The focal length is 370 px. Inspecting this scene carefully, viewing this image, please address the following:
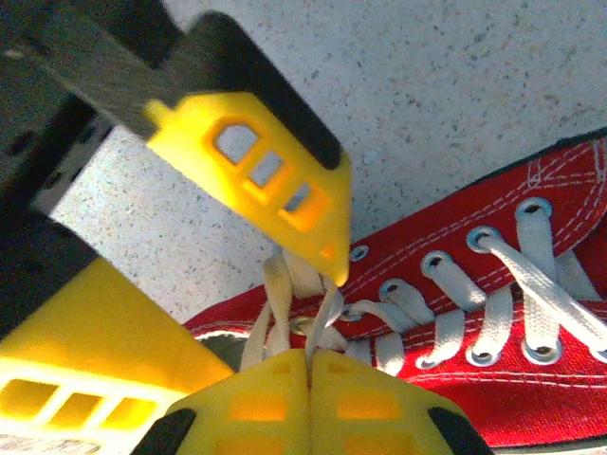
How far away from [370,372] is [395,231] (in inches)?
2.63

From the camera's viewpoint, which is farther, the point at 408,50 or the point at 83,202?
the point at 83,202

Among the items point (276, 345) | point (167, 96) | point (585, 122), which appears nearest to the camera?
point (167, 96)

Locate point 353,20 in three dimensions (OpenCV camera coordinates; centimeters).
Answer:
(2.7, -11.7, 20.4)

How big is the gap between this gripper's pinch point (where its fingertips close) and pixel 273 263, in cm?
3.9

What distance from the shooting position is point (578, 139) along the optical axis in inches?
4.33

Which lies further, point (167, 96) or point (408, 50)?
point (408, 50)

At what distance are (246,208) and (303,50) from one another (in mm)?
172

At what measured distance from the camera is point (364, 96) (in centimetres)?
19.2

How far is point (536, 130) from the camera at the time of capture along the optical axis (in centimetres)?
14.9

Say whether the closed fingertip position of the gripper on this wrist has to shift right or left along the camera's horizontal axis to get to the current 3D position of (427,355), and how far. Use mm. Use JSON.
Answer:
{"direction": "right", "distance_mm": 34}

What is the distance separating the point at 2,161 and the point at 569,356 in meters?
0.143

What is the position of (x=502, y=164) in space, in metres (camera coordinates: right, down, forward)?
(0.082, -0.028, 0.153)

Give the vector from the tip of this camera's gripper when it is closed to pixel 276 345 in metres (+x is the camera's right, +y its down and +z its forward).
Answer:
(-0.010, -0.001, 0.016)

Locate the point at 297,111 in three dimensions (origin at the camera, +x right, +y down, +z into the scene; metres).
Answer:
(-0.002, -0.024, 0.074)

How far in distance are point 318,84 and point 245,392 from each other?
7.04 inches

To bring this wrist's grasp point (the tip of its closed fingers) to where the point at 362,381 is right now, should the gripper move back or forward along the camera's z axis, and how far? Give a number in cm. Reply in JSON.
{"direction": "back", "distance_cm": 2.1}

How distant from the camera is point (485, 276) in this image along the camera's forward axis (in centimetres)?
10.8

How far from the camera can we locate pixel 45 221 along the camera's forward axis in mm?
112

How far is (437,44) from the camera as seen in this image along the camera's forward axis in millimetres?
176

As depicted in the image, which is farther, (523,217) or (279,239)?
(523,217)

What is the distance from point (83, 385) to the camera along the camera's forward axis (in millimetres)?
81

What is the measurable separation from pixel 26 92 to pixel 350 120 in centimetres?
15.2

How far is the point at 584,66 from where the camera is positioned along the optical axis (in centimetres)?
14.4

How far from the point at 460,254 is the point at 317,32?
0.539ft

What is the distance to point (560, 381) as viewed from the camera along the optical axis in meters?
0.104

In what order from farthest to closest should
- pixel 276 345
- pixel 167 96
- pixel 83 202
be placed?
pixel 83 202 → pixel 276 345 → pixel 167 96
